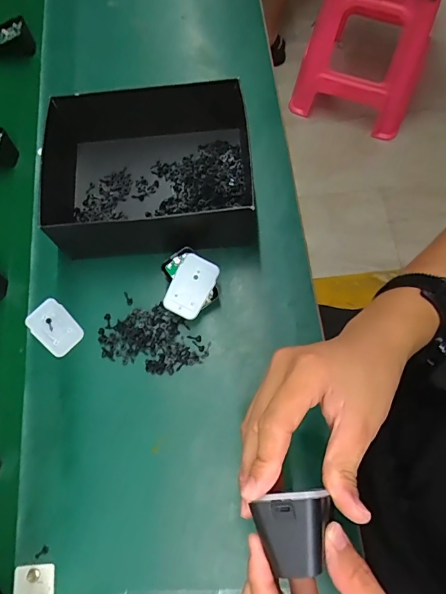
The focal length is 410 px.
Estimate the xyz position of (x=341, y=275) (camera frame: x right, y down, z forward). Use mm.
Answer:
(372, -66, 1287)

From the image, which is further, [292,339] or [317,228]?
[317,228]

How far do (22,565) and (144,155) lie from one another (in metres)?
0.49

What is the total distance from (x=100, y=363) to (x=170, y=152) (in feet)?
0.97

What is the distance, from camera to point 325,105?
151.6 centimetres

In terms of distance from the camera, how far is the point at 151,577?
39.7 cm

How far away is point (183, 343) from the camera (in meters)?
0.47

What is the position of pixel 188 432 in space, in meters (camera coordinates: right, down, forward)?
(-0.038, 0.146, 0.444)

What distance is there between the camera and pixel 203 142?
0.57 meters

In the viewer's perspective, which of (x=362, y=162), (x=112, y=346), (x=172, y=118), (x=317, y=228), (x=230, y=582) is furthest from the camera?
(x=362, y=162)

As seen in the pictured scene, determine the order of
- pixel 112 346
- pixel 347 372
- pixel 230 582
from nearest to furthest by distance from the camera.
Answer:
pixel 347 372 < pixel 230 582 < pixel 112 346

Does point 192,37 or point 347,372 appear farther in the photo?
point 192,37

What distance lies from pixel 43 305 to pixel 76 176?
183 mm

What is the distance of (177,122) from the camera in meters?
0.56

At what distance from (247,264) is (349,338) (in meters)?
0.23

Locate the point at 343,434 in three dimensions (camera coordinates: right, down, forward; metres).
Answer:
(0.077, 0.088, 0.263)

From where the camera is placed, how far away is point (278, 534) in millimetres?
228

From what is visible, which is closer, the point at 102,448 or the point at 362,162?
the point at 102,448

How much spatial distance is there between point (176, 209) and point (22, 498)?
1.203ft

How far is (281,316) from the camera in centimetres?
49.3

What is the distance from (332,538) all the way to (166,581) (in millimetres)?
241

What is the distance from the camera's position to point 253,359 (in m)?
0.47

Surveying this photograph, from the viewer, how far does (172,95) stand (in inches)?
20.31
